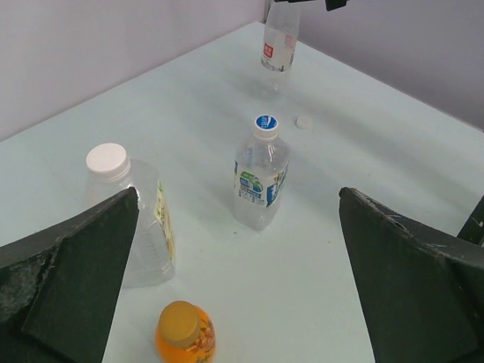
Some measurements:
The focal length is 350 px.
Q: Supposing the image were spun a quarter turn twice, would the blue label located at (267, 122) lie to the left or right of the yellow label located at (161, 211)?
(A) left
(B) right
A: A
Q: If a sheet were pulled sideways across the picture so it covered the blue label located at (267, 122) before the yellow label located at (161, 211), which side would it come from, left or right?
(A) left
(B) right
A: B
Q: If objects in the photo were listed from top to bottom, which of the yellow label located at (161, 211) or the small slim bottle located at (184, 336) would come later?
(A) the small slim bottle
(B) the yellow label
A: A
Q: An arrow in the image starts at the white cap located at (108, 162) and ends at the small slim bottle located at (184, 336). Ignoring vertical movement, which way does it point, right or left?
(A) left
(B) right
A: B
